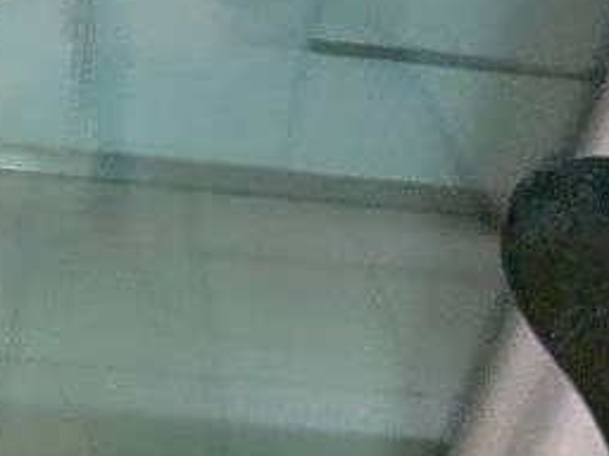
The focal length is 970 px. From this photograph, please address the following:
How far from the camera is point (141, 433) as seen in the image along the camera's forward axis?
0.835m

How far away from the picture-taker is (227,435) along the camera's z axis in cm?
84.5

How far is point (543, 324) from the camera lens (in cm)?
10.5

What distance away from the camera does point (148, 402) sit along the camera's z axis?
830mm
